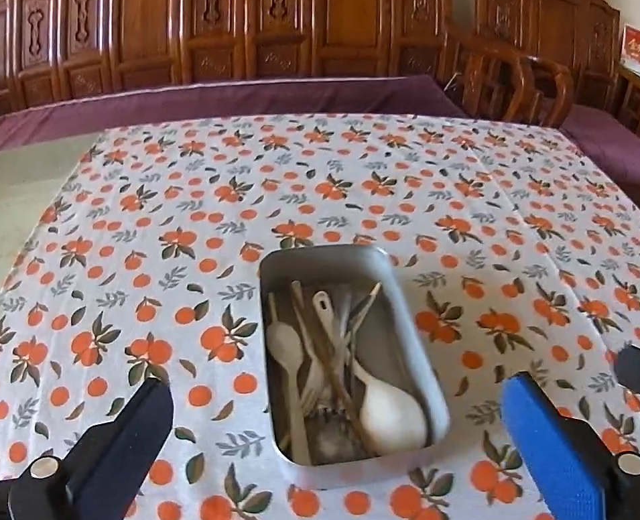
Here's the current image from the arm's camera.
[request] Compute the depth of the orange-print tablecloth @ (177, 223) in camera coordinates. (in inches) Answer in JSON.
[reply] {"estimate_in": 19.5}
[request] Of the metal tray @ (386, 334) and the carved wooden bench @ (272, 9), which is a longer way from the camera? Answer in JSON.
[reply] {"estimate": "carved wooden bench"}
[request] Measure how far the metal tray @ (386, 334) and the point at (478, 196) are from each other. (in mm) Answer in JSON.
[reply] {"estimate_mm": 299}
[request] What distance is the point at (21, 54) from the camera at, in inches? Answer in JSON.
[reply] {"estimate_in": 43.6}
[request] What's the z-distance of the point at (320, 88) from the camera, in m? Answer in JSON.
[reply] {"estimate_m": 1.169}
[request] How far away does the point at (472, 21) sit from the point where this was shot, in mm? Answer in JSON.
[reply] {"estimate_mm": 1253}
